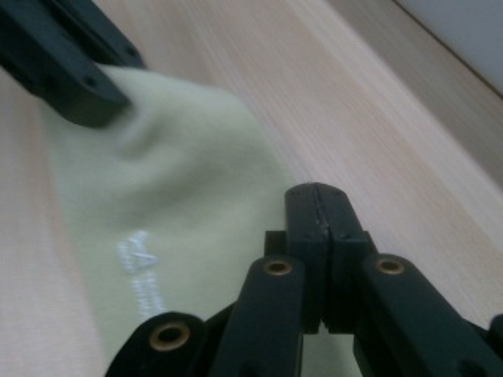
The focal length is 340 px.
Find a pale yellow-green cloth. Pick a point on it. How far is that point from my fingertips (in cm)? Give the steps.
Where the fingertips would meet: at (307, 208), depth ≈ 11.2 cm
Pale yellow-green cloth: at (173, 179), depth ≈ 11.6 cm
Forward = object depth - fingertip depth = 11.6 - 11.2 = 0.4 cm
Right of the fingertips ≈ -4.5 cm
Down from the fingertips ≈ -0.9 cm
Distance = √(forward² + right² + down²) = √(0.4² + (-4.5)² + (-0.9)²) = 4.6 cm
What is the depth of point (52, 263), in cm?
12.4
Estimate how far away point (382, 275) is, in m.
0.065
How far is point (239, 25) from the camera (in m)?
0.183
